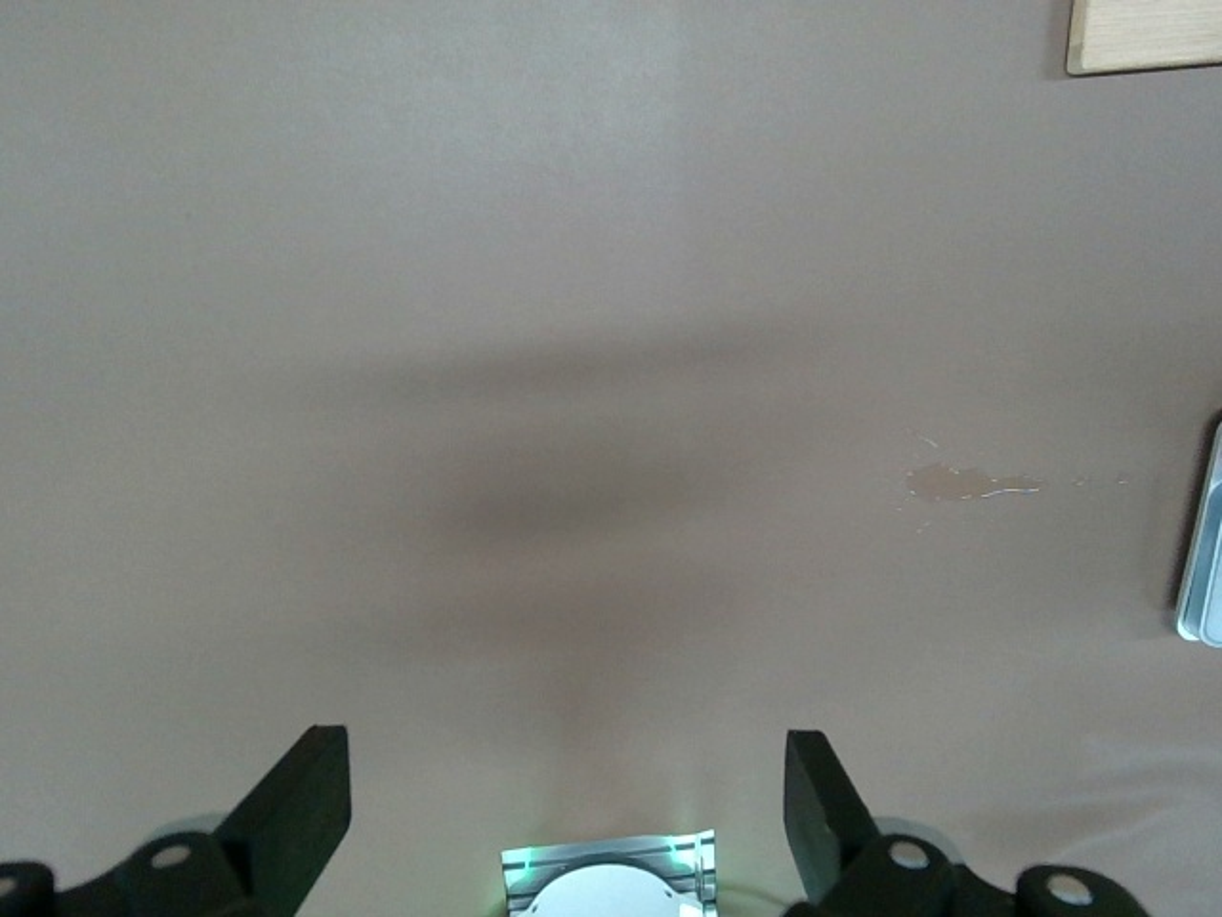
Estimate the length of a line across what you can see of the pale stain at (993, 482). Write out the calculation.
Actual span ~ 11.0 cm
Edges: (907, 482), (1043, 482)
Apparent span = 1043 - 907 = 136 px
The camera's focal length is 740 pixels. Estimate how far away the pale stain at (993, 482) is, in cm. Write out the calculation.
Distance = focal length * actual span / apparent span = 740 * 11.0 / 136 = 59.9 cm
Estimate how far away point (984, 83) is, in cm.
47.6
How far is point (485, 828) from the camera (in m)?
0.657
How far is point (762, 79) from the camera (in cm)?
46.6
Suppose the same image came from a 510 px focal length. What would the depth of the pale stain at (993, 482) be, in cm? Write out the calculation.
Distance = focal length * actual span / apparent span = 510 * 11.0 / 136 = 41.2 cm
